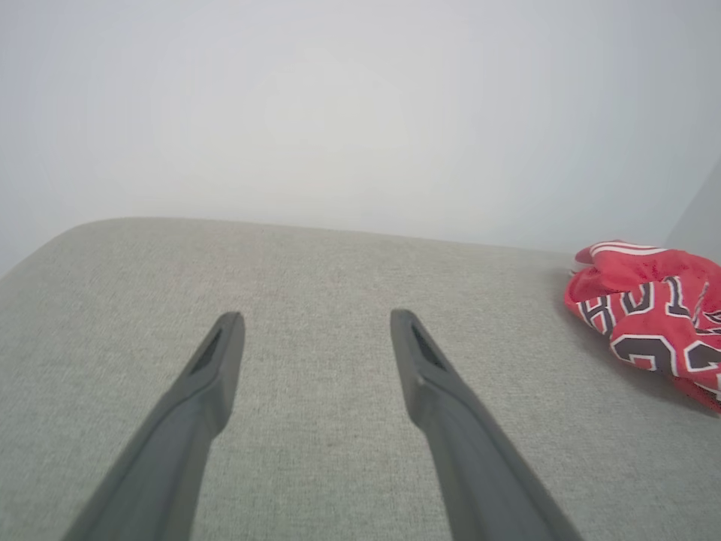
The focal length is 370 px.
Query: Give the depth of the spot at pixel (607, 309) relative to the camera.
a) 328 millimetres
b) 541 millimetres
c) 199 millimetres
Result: a
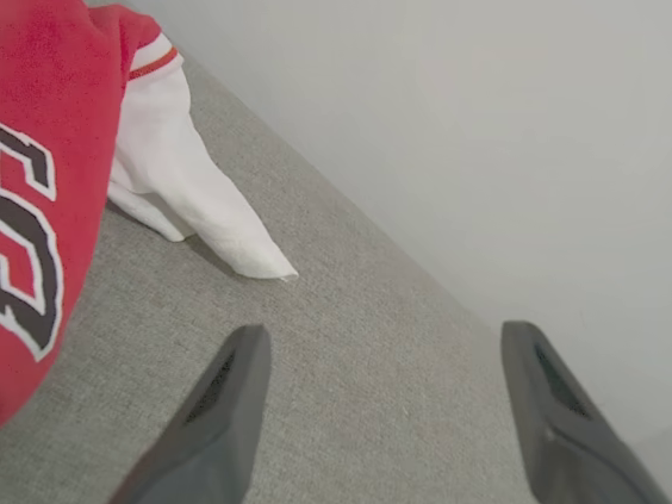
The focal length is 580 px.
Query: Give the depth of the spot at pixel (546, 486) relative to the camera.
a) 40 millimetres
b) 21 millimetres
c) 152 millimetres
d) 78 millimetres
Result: d
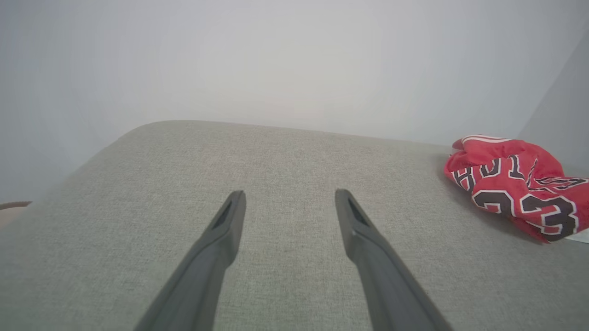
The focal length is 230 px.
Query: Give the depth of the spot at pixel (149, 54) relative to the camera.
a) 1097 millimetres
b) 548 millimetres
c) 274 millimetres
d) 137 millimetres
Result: b
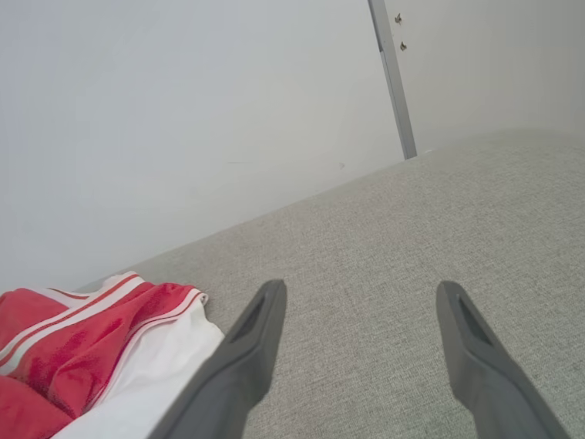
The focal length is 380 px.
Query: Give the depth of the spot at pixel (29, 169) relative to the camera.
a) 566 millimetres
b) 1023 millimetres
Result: a
